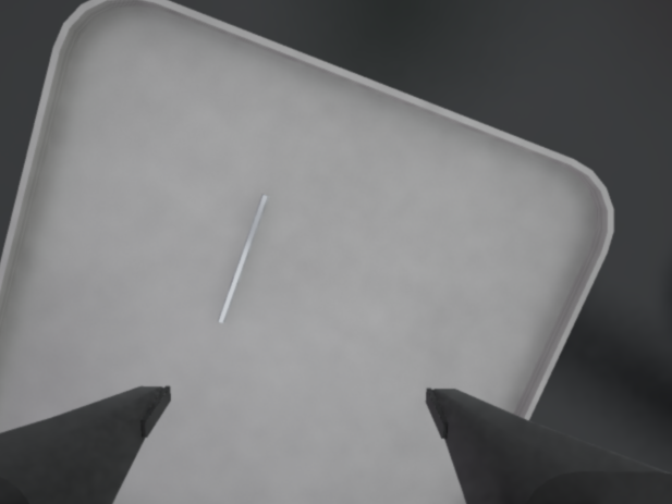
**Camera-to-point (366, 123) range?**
22.9 centimeters

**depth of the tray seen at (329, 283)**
24.3 centimeters

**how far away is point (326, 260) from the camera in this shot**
24.0 centimeters

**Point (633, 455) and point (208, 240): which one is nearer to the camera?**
Point (208, 240)

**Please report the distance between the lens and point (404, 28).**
22.4 centimeters

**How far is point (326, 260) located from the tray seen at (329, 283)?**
1.2 centimeters

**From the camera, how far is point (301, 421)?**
25.6 centimeters

